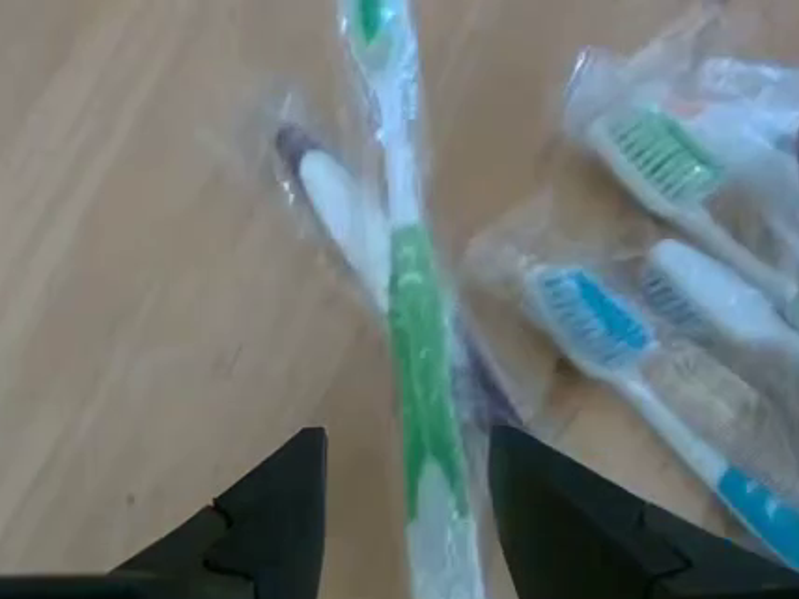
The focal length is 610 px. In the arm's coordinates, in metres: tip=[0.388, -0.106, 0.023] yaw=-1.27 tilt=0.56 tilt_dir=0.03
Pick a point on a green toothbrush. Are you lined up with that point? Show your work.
Green toothbrush: pixel (366, 30)
Spot straight below the gripper: (373, 449)
Gap right in the picture ≈ -0.002 m
Gap up in the picture ≈ 0.105 m
Picture right, in the arm's axes = (cos(yaw), sin(yaw)) = (cos(-1.27), sin(-1.27)) = (0.296, -0.955)
Picture up, in the arm's axes = (-sin(yaw), cos(yaw)) = (0.955, 0.296)
Move = gap right × picture right + gap up × picture up = -0.002 × (0.296, -0.955) + 0.105 × (0.955, 0.296) = (0.100, 0.033) m
Goal = tip + move = (0.388, -0.106) + (0.100, 0.033) = (0.488, -0.073) m
Length of the move = √(0.100² + 0.033²) = 0.105 m
Lined up (within 0.02 m)? 0.105 ≥ 0.02, so no
